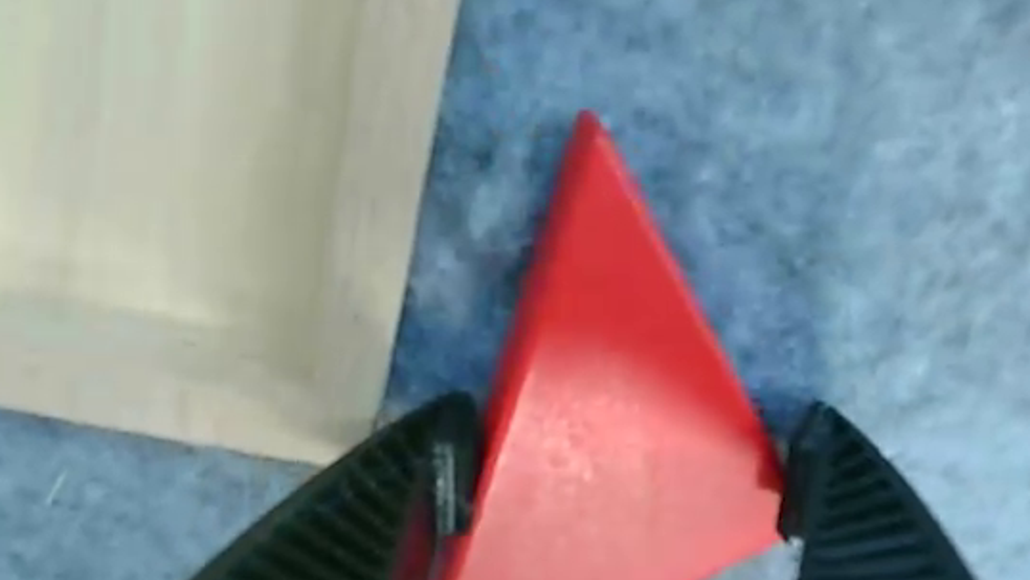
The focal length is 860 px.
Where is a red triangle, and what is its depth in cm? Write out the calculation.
Position in the image: (632, 471)
Edge pixels: (488, 412), (778, 492)
Size in the image = √((778 - 488)² + (492 - 412)²) = 301 px
Real size ≈ 4.0 cm
Distance from the camera = focal length × real size / size in the image = 860 × 4.0 / 301 = 11.4 cm
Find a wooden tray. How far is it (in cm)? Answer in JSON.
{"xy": [177, 10], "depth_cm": 9.7}
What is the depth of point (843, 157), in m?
0.104
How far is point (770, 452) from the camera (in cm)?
11.3
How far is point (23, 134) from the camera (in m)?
0.104
